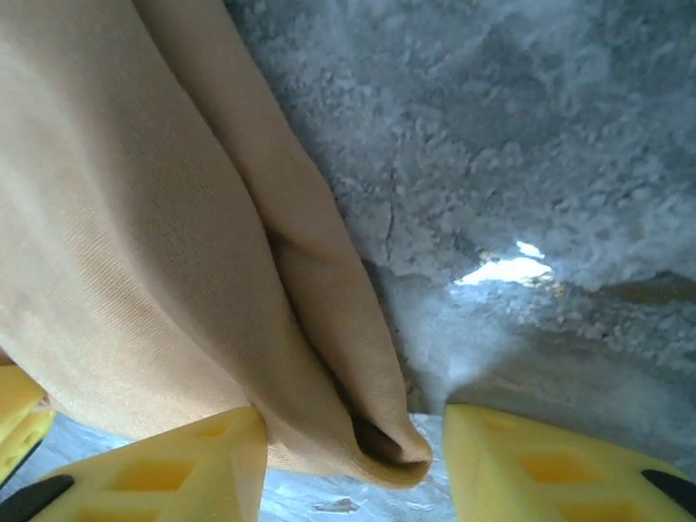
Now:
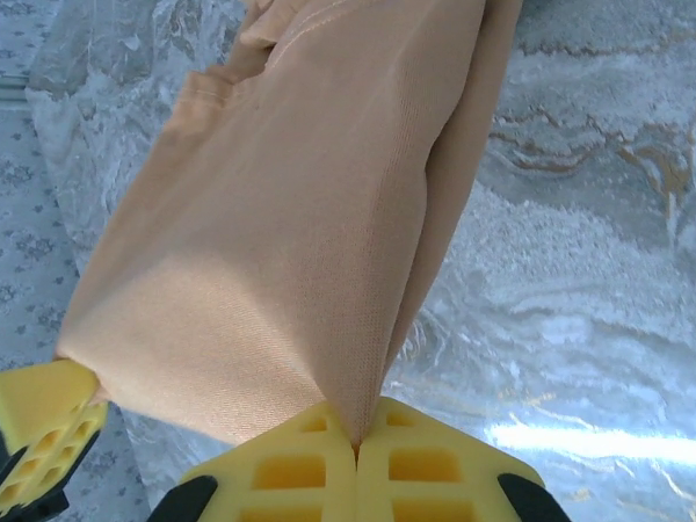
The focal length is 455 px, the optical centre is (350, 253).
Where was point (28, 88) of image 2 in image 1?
out of view
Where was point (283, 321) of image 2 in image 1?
moved
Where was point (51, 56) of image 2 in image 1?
out of view
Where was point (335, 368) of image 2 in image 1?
moved
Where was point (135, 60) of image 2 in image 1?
out of view
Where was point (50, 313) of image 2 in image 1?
out of view
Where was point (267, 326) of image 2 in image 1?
moved
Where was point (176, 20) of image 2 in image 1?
out of view
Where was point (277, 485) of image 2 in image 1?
on the gripper
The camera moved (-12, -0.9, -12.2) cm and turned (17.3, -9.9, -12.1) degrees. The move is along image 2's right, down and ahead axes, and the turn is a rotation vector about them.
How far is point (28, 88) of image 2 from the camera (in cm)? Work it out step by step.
In image 1: out of view, so can't triangulate
Depth ~ 64.2 cm
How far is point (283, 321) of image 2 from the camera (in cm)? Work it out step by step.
In image 1: it moved, so can't triangulate
Depth ~ 10.5 cm
